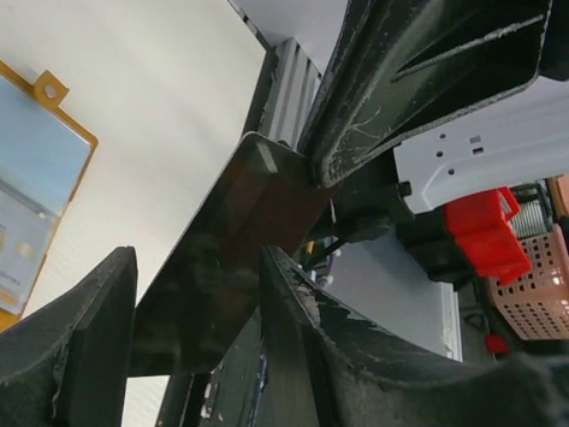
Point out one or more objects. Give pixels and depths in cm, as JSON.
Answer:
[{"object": "card", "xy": [233, 232], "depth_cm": 15.3}]

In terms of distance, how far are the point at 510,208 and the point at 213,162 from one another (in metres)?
0.512

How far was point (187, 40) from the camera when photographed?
0.527m

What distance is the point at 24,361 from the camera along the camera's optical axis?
0.065 m

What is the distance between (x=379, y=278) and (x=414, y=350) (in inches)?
27.01

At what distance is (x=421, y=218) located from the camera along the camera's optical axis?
0.842 metres

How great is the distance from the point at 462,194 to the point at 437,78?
322 millimetres

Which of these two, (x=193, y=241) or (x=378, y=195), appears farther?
(x=378, y=195)

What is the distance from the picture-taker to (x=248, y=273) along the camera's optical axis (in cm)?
16.2

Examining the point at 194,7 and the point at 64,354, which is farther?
the point at 194,7

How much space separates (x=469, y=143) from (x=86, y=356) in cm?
42.9

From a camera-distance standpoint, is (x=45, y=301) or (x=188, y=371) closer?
(x=188, y=371)

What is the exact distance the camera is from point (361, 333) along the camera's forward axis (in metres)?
0.086

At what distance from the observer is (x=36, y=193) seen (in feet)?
1.062

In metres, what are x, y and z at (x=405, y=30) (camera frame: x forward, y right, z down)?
(0.140, 0.031, -0.048)

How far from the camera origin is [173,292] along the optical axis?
14.9 cm

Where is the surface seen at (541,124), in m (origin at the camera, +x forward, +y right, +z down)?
(0.438, 0.199, -0.071)

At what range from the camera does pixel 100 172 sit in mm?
384
